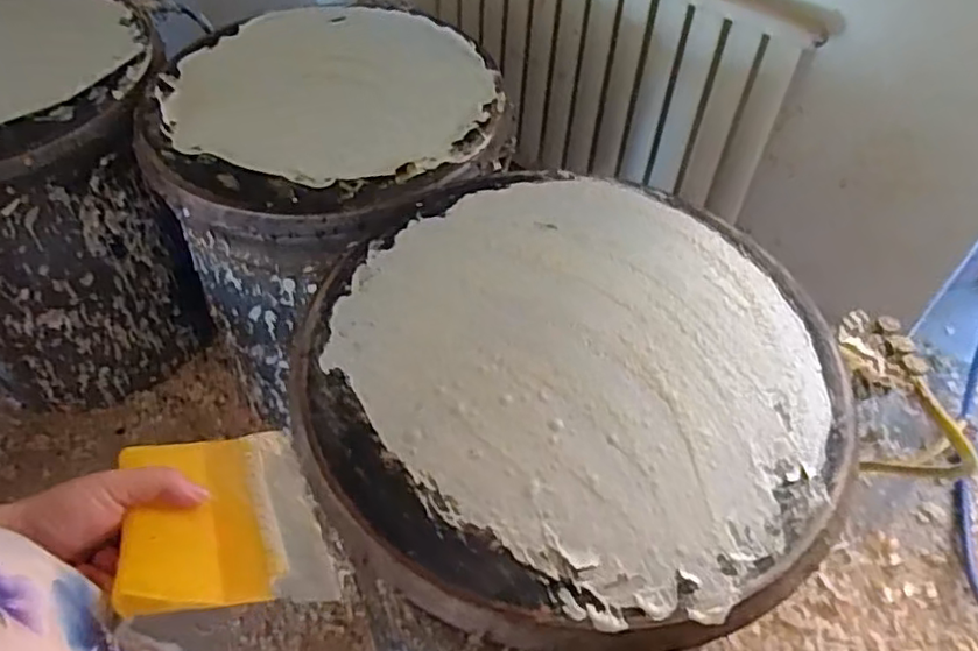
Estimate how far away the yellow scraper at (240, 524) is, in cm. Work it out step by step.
Endpoints: (112, 584), (342, 584)
Actual size ≈ 13.5 cm
Size in the image = 342 - 112 = 230 px
Focal length ≈ 740 px
Depth = focal length × actual size / size in the image = 740 × 13.5 / 230 = 43.4 cm
